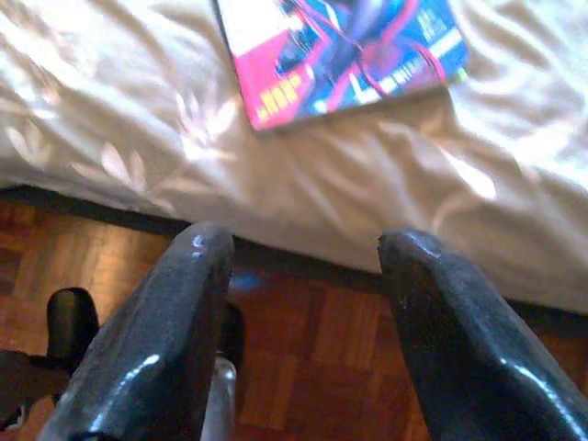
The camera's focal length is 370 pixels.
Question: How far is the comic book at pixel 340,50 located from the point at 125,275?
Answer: Best guess: 576mm.

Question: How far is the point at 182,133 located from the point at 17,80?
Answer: Best guess: 112mm.

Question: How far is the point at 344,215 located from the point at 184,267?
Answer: Best guess: 218mm.

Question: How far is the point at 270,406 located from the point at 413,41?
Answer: Best guess: 632mm.

